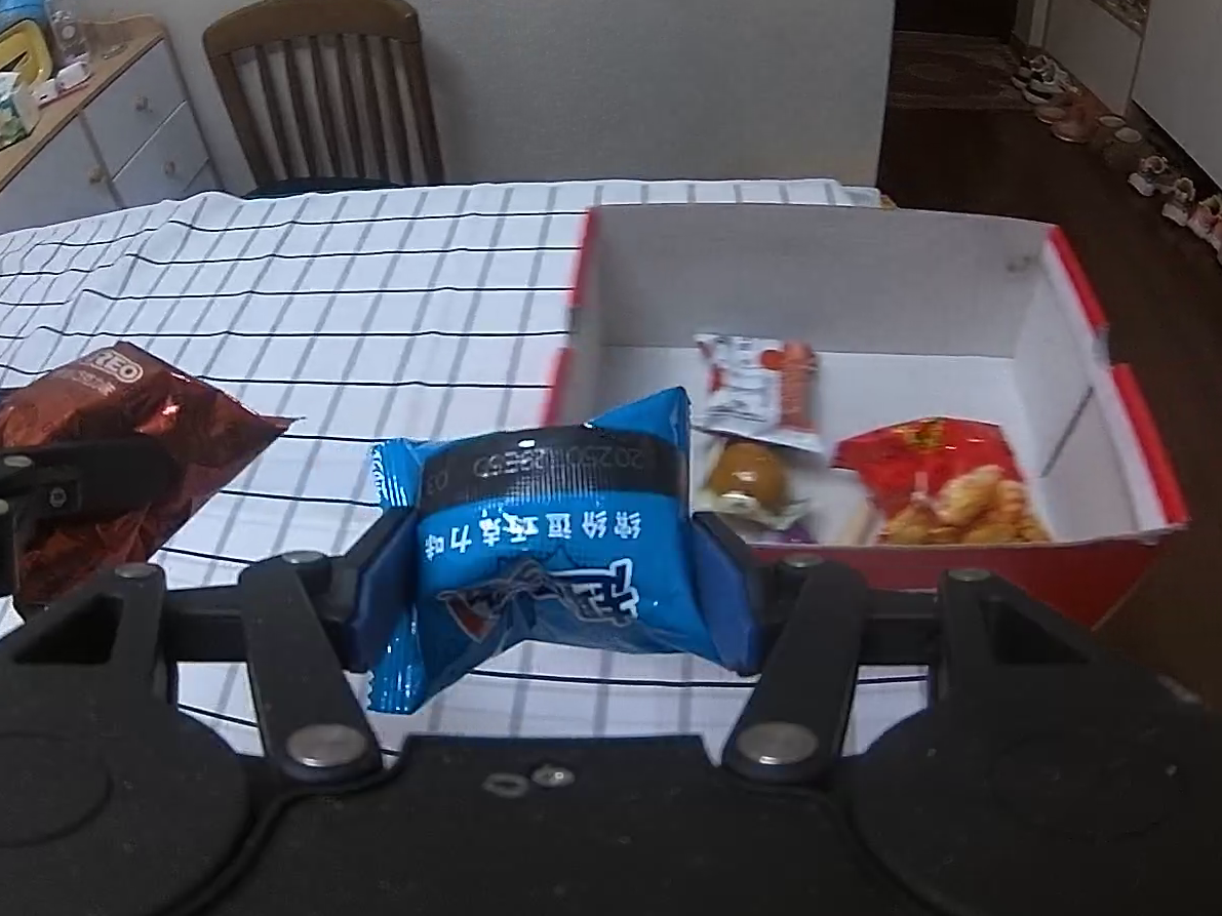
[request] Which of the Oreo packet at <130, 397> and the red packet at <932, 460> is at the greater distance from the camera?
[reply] the red packet
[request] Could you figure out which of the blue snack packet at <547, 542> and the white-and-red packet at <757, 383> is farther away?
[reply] the white-and-red packet
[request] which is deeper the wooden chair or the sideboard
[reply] the wooden chair
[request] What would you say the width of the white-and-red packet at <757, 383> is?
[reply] ~2.4 inches
